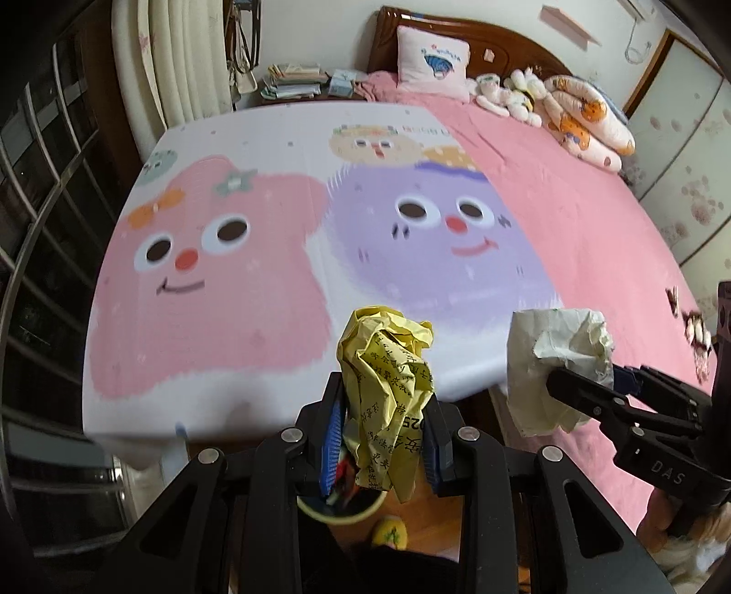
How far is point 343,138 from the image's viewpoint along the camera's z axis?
45.6 cm

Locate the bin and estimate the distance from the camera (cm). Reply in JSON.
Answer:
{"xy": [341, 514], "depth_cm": 56.5}

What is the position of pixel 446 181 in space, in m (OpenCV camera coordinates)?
(0.117, -0.221, 0.436)

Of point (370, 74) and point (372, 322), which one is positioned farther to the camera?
point (370, 74)

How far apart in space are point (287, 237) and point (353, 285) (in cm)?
10.6

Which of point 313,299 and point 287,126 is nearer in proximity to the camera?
point 313,299

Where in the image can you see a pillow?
[432,62]

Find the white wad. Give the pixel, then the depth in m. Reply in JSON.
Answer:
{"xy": [554, 362], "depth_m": 0.135}

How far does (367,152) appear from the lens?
0.441 meters

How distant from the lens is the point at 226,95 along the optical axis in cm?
67.1

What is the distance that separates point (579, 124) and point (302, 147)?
5.586 ft

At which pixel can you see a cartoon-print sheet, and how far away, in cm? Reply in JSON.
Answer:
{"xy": [283, 256], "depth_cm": 31.3}

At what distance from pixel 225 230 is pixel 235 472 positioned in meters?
0.336

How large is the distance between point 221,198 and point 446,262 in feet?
1.099

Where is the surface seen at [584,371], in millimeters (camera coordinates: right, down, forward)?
(117, 35, 126)

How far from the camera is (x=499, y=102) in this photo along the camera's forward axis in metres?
1.134

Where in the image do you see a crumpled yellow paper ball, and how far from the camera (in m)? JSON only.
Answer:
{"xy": [386, 375], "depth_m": 0.097}

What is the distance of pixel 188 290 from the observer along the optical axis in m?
0.272

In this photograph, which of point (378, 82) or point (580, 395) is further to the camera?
point (378, 82)

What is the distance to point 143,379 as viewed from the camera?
0.707ft

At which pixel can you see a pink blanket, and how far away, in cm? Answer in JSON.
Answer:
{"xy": [571, 220], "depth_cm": 76.5}

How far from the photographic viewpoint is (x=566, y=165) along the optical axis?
1.031 meters

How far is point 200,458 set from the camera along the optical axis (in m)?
0.062
